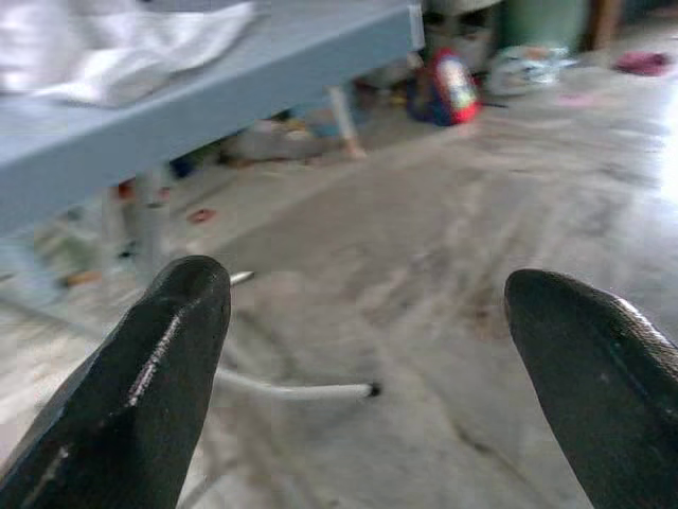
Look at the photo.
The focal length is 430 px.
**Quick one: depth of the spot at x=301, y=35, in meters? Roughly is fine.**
The spot at x=301, y=35 sits about 0.38 m away.

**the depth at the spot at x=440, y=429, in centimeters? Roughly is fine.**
83 cm or so.

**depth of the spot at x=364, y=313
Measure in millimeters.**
It's about 1067 mm away.

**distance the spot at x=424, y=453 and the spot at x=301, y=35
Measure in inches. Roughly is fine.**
Approximately 29 in.

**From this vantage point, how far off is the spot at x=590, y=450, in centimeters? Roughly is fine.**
The spot at x=590, y=450 sits about 7 cm away.

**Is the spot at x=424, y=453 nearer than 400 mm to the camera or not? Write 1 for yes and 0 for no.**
0

